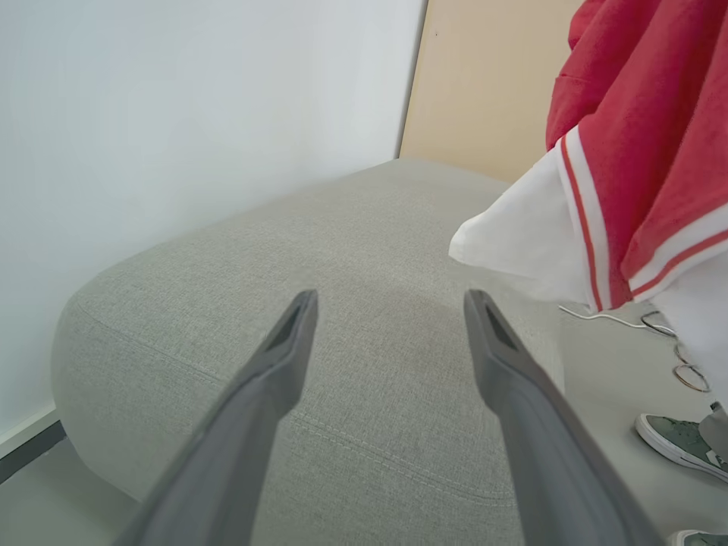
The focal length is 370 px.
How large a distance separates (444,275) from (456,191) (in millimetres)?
404

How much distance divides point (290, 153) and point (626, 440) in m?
1.00

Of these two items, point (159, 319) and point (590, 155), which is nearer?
point (590, 155)

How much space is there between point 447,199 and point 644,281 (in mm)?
620

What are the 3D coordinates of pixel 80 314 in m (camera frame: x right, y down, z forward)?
(-0.285, 0.042, 0.376)

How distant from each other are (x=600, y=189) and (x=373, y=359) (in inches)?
9.26

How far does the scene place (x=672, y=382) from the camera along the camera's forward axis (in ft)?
3.10

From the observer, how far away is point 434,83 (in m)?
1.24

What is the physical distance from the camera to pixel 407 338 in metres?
0.37

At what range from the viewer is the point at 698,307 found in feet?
0.47

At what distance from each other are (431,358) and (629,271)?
210 millimetres

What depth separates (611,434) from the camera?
75.5cm

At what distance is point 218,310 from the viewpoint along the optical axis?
1.224ft

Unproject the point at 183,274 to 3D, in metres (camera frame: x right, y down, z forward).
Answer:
(-0.198, 0.001, 0.415)

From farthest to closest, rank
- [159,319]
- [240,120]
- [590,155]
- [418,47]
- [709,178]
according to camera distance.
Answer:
[418,47] → [240,120] → [159,319] → [590,155] → [709,178]

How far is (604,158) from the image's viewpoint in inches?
6.97

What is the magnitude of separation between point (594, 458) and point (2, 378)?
0.65m

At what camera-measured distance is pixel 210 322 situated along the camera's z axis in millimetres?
361

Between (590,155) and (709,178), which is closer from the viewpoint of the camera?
(709,178)

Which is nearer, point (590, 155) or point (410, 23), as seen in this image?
point (590, 155)

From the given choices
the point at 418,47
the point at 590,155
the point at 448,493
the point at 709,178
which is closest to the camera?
the point at 709,178

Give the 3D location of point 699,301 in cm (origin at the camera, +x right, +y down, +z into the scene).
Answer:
(14.5, 1.2, 14.3)

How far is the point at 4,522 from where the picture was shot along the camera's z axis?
17.59 inches
